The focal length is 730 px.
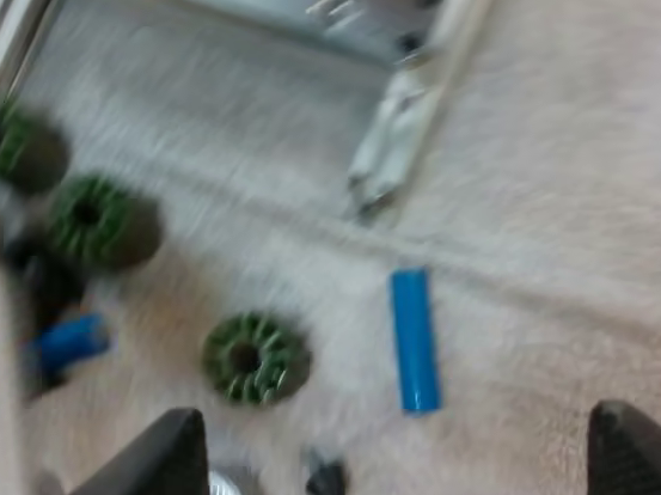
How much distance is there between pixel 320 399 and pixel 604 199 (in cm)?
16.4

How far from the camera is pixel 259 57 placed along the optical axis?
387 millimetres

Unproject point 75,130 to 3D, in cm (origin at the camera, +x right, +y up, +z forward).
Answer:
(-13.7, 6.3, 40.1)

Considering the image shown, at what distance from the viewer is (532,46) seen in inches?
14.09

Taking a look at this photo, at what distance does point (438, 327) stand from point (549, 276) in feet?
0.19

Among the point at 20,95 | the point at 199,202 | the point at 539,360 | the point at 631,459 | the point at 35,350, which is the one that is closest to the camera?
the point at 631,459

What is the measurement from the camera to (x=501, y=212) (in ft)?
1.14

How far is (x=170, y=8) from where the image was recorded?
36.1 cm

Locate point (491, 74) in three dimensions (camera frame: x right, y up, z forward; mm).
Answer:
(80, 86, 360)

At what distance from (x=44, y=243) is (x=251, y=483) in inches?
6.32

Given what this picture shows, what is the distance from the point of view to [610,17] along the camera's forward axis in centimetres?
35.2

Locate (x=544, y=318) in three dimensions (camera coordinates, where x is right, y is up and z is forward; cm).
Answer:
(9.9, -3.3, 33.4)

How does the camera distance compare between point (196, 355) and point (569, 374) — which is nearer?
point (569, 374)

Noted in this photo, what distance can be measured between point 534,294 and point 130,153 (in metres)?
0.22

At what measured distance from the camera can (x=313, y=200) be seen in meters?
0.37

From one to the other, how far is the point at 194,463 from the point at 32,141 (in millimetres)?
302

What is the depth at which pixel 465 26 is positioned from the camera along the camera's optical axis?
33.8 cm

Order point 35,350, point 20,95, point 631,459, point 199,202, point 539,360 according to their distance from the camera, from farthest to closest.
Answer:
point 20,95
point 199,202
point 539,360
point 35,350
point 631,459

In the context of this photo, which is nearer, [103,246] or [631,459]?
[631,459]

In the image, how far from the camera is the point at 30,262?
0.38m

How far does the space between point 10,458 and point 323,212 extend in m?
0.20

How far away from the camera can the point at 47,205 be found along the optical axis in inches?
15.63

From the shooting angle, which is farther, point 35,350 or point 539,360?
point 539,360
